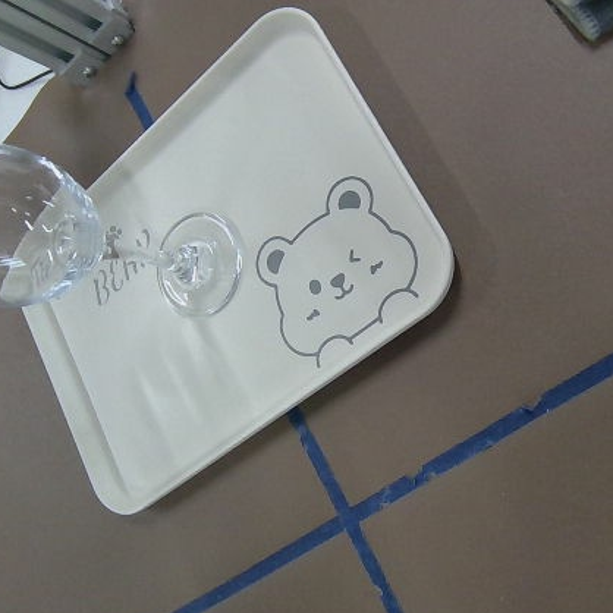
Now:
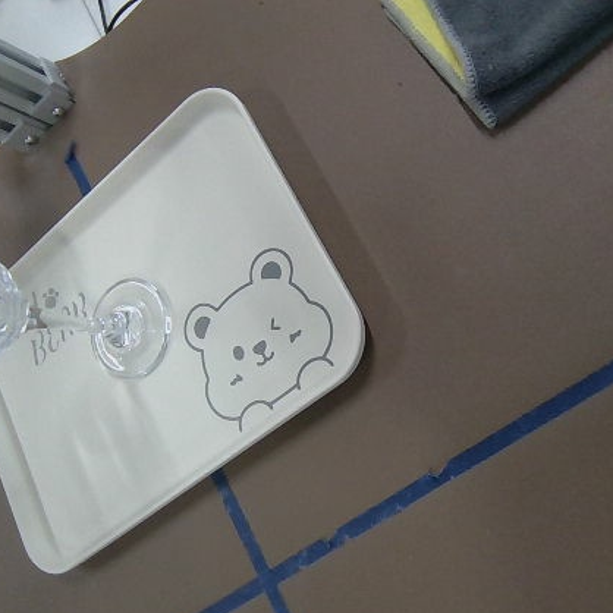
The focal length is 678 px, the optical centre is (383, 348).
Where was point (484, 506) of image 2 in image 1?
[583, 440]
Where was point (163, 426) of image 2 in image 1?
[235, 363]
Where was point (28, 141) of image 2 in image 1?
[86, 73]
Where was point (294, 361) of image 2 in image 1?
[375, 294]
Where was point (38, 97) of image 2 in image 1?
[98, 24]
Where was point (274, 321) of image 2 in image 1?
[354, 253]
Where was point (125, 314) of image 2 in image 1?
[193, 249]
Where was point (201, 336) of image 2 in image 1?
[275, 271]
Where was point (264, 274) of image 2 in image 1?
[342, 204]
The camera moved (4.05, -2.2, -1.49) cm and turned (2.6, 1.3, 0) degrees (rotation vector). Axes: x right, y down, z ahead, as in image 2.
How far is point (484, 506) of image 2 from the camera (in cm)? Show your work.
In image 1: (583, 440)
Lens distortion: small
Corrected for the turn = (583, 440) rotated by (-2.6, -1.3, 0) degrees = (568, 471)
Shift in x = 568 - 484 = 84 px
Pixels from centre = 568 - 383 = 185 px
Depth = (focal length * move right - pixels from centre * move ahead) / shift = (678 * 4.05 - 185 * (-1.49)) / 84 = (2745.9 - (-275.65)) / 84 = 3021.55 / 84 = 36.0 cm
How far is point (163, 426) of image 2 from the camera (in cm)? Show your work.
In image 1: (235, 363)
Lens distortion: small
Corrected for the turn = (235, 363) rotated by (-2.6, -1.3, 0) degrees = (218, 394)
Shift in x = 218 - 163 = 55 px
Pixels from centre = 218 - 383 = -165 px
Depth = (focal length * move right - pixels from centre * move ahead) / shift = (678 * 4.05 - (-165) * (-1.49)) / 55 = (2745.9 - 245.85) / 55 = 2500.05 / 55 = 45.5 cm
